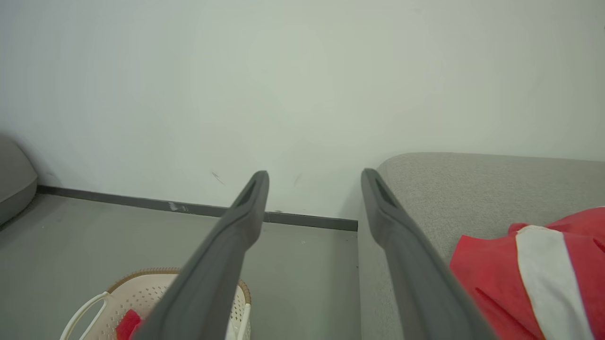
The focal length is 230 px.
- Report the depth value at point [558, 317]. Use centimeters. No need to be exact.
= 15
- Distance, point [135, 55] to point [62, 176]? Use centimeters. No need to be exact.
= 67
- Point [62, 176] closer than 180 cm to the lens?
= Yes
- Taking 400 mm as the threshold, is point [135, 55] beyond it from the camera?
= Yes
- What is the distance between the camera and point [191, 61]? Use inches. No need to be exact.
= 21
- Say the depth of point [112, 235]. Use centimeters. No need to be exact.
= 74
